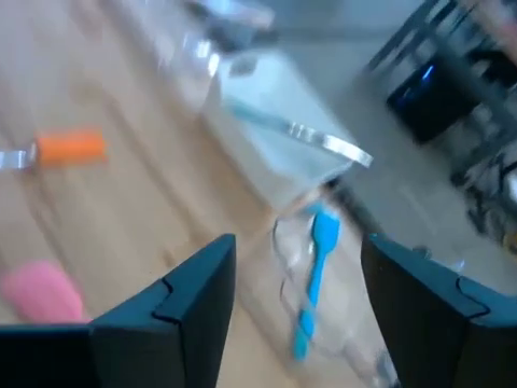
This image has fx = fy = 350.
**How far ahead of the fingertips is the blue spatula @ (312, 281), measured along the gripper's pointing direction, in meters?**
0.27 meters along the approach axis.

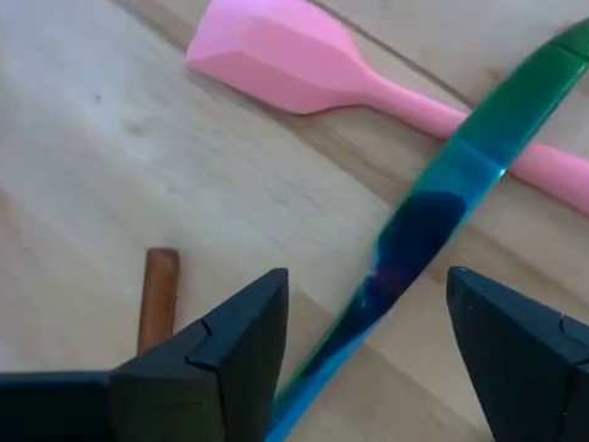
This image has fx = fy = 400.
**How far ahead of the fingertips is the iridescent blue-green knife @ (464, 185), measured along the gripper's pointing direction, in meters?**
0.03 meters along the approach axis.

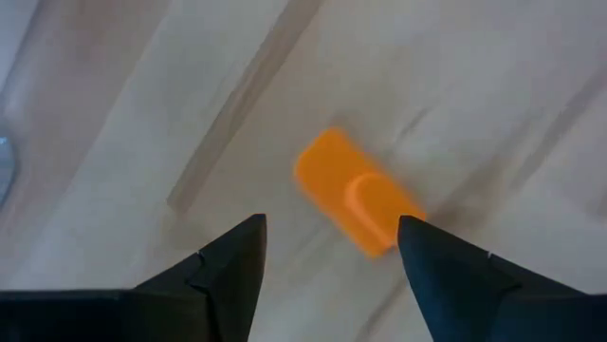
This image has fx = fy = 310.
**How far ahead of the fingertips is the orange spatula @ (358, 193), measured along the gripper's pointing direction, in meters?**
0.03 meters along the approach axis.

